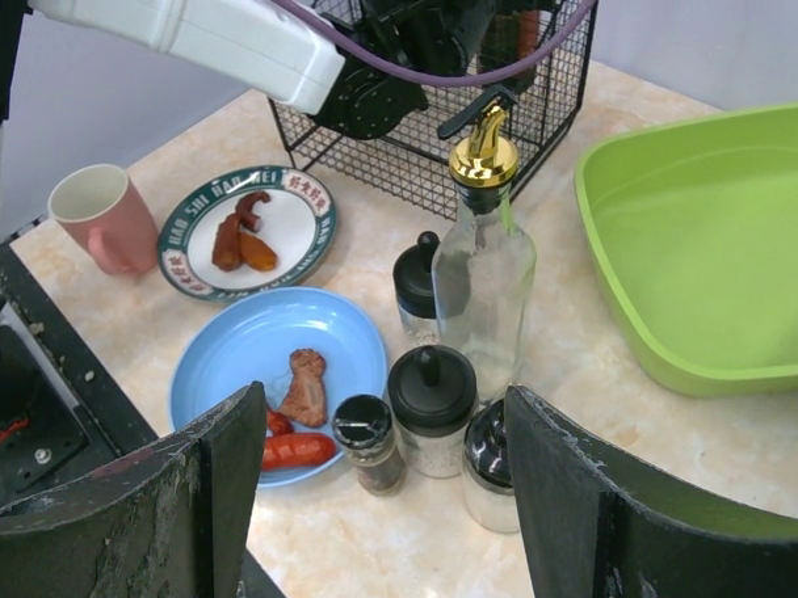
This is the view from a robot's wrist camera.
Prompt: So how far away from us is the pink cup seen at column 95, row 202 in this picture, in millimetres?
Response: 591 mm from the camera.

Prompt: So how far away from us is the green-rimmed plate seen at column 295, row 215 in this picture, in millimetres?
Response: 644 mm from the camera.

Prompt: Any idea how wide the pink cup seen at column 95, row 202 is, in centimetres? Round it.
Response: Close to 8 cm.

